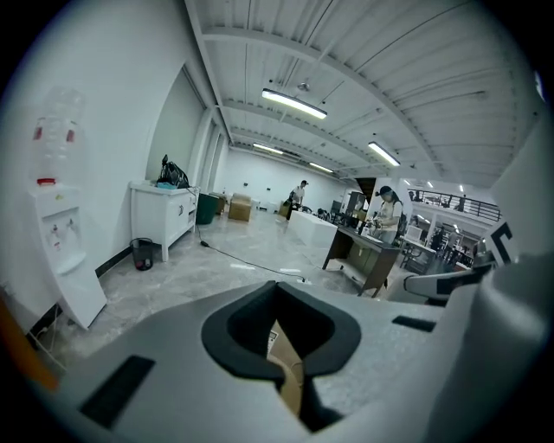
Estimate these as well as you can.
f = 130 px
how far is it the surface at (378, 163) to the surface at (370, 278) roughly 4.17 m
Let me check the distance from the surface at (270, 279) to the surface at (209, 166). roughly 3.60 m
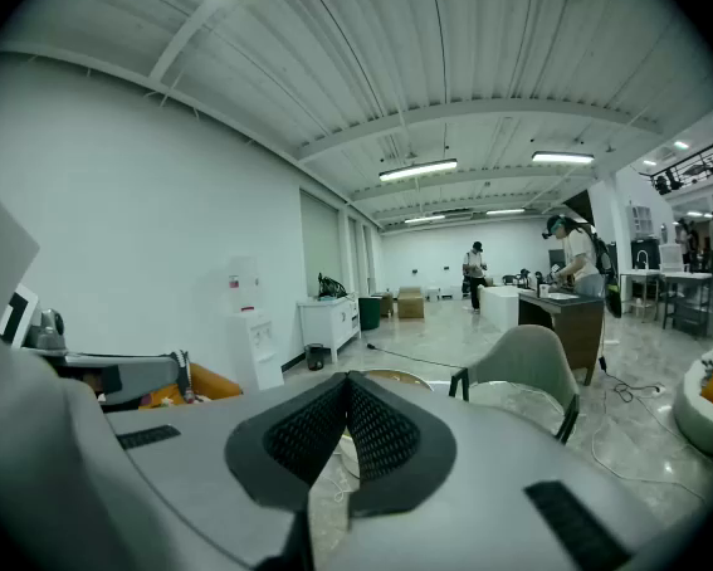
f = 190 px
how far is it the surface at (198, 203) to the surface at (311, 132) roughly 1.62 m
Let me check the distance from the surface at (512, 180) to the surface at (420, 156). roughly 2.66 m
